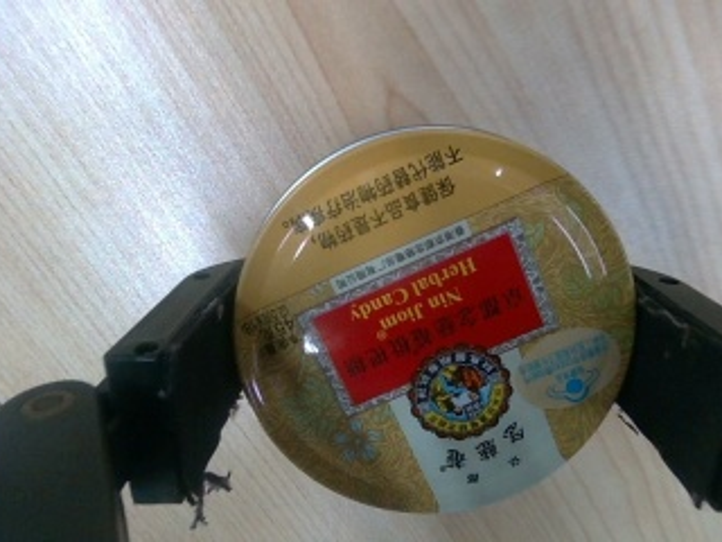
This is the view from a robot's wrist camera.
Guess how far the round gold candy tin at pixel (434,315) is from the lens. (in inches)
In this image, the depth of the round gold candy tin at pixel (434,315) is roughly 3.2 in.

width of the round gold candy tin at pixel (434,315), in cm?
Side to side, the width of the round gold candy tin at pixel (434,315) is about 6.8 cm.

